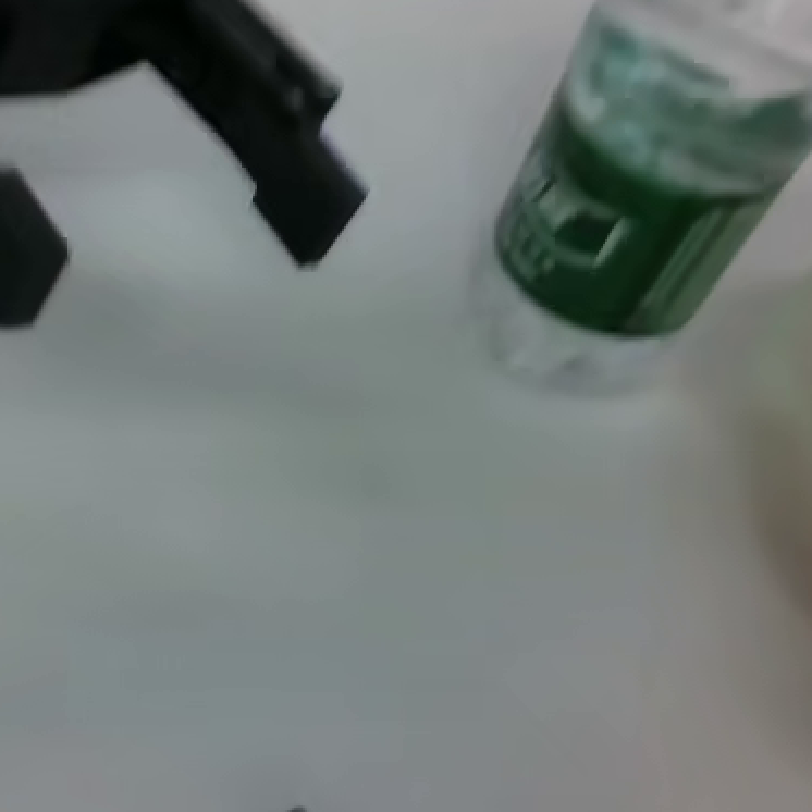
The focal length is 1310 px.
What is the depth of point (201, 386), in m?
0.352
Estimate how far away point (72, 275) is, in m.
0.366
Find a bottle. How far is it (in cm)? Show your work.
Location: (665, 177)
Endpoints: (563, 80), (777, 193)
Span in the image = sqrt((777 - 563)**2 + (193 - 80)**2) = 242 px
Physical span ~ 5.5 cm
Depth = focal length * physical span / span in the image = 1310 * 5.5 / 242 = 29.8 cm
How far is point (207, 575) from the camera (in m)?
0.320
